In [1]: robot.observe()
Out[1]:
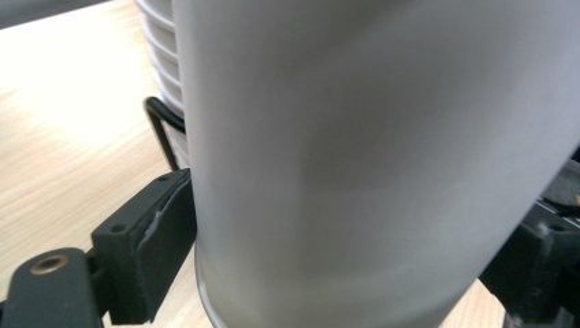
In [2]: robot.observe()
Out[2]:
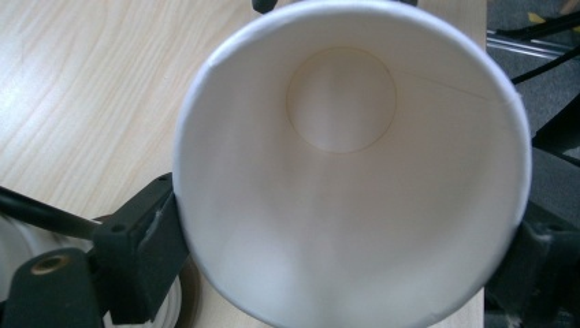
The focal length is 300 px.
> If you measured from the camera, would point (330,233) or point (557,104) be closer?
Point (330,233).
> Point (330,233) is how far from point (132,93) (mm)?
229 millimetres.
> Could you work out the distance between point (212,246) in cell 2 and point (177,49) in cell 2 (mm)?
241 millimetres.
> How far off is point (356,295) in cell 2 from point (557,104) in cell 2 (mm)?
1290 millimetres.
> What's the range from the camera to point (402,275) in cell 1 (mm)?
60 millimetres.
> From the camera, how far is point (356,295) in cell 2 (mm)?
87 millimetres.
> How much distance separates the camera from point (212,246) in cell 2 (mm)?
84 millimetres.
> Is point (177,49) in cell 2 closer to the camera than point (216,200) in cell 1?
Nope.
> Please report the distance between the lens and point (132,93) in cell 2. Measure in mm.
253 millimetres.
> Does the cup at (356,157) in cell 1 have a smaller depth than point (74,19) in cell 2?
Yep.
